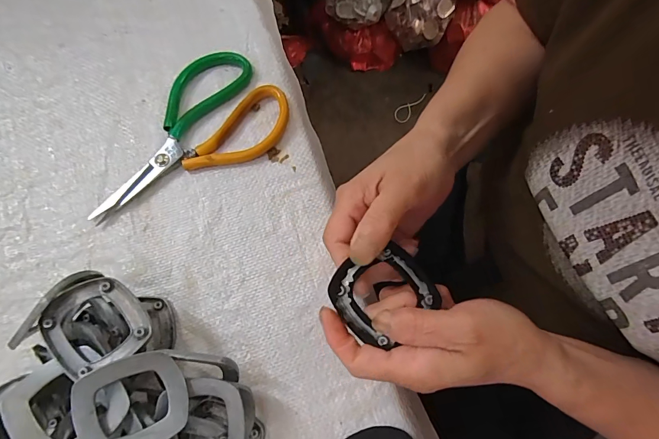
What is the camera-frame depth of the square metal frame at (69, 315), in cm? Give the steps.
Opposite edges: (48, 348), (141, 302)
Physical size across the view ≈ 6.8 cm
Size in pixels = sqrt((141 - 48)^2 + (348 - 302)^2) = 104 px
Focal length ≈ 360 px
Depth = focal length * physical size / size in pixels = 360 * 6.8 / 104 = 23.5 cm
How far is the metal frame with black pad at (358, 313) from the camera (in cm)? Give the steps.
Opposite edges: (334, 273), (394, 347)
Physical size across the view ≈ 5.9 cm
Size in pixels = sqrt((394 - 334)^2 + (347 - 273)^2) = 95 px
Depth = focal length * physical size / size in pixels = 360 * 5.9 / 95 = 22.4 cm
